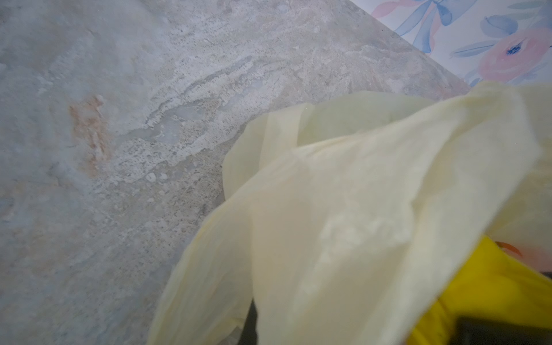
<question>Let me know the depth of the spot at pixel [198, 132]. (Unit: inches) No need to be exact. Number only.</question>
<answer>6</answer>
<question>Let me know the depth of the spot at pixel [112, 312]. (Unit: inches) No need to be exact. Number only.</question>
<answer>4</answer>
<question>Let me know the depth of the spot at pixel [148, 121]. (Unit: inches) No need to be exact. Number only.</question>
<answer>6</answer>
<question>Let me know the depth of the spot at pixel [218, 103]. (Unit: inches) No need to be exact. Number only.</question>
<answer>7</answer>
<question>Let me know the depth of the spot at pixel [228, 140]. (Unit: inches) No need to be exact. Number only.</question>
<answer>7</answer>
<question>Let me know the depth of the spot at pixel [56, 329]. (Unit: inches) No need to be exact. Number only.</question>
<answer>4</answer>
